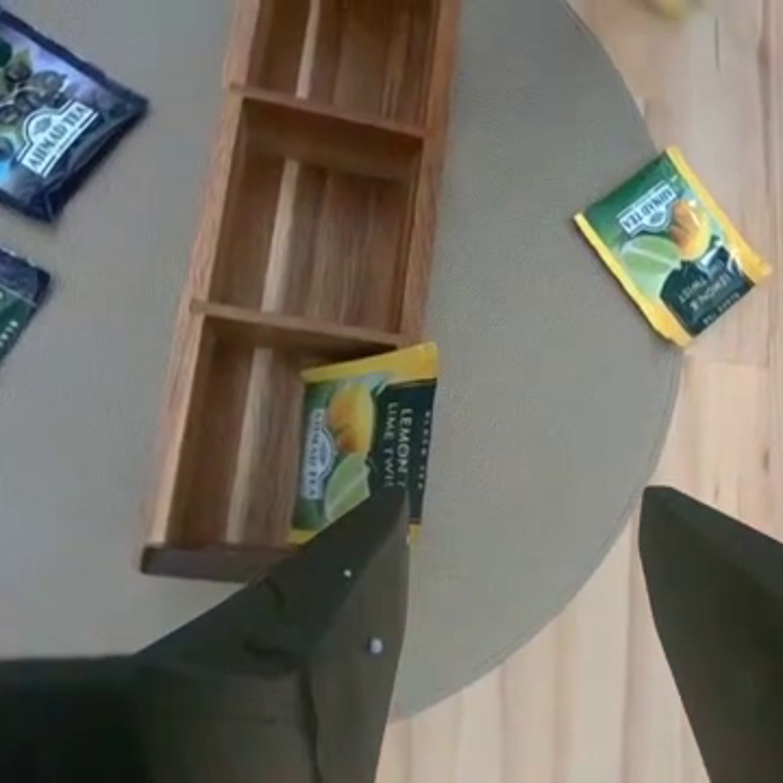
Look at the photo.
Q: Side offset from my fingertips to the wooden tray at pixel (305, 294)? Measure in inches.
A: 2.9 in to the left.
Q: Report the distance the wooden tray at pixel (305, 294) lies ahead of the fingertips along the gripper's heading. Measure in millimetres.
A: 175 mm.
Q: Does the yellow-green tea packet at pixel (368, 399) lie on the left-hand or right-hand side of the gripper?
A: Left.
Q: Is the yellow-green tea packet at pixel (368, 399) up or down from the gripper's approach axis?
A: Down.
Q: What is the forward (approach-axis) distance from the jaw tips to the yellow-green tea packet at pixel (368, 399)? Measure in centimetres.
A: 12.2 cm.
